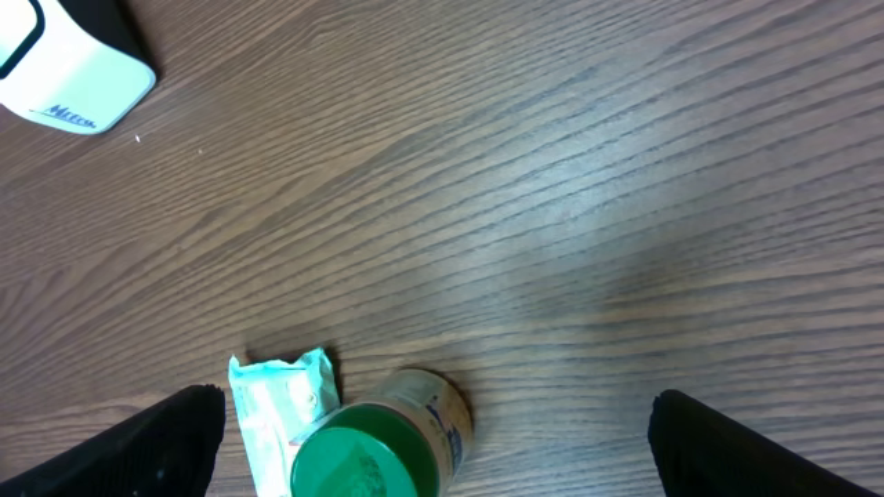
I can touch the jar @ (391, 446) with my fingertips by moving 2.0 cm to the left, 8.4 cm down and 6.5 cm forward.
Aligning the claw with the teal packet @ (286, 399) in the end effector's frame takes 9.4 cm to the left and 12.8 cm down.
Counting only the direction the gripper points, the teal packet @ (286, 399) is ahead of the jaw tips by 13.7 cm.
